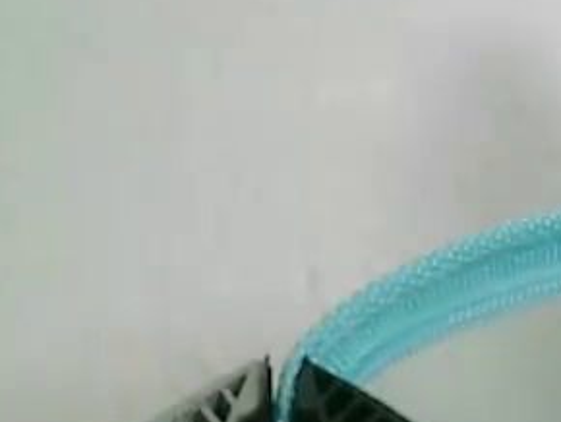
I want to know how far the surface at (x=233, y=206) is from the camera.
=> Depth: 376 millimeters.
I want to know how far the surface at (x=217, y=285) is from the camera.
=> Depth: 358 millimeters.
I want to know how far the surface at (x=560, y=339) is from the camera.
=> Depth: 323 millimeters.
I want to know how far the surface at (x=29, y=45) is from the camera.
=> Depth: 441 millimeters.
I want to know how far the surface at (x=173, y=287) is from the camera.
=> Depth: 361 millimeters.
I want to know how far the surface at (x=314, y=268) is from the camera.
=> Depth: 355 millimeters.
